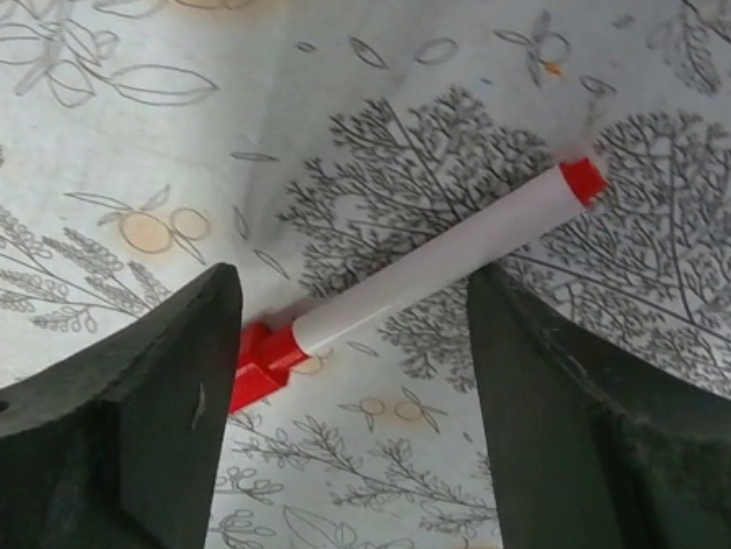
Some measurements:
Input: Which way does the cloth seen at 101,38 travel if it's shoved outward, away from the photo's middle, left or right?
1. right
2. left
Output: 2.
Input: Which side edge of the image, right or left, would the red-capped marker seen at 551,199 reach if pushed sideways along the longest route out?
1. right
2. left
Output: 2.
